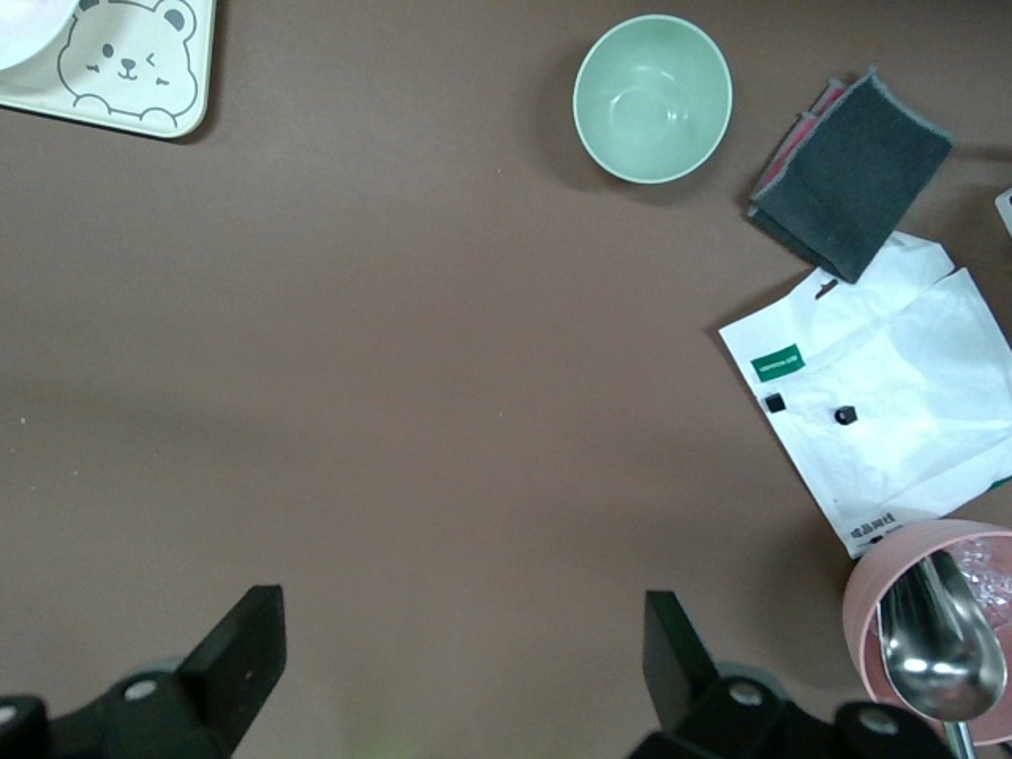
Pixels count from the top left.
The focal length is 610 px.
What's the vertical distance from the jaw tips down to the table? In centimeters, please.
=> around 40.0cm
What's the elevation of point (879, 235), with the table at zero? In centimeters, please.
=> around 1.5cm
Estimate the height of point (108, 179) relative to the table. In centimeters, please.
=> around 0.0cm
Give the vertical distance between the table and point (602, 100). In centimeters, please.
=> around 1.6cm
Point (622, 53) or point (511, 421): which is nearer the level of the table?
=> point (511, 421)
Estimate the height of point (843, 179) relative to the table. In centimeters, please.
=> around 1.7cm
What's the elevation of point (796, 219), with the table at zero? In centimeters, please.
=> around 2.0cm
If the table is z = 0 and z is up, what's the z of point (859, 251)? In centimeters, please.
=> around 1.7cm
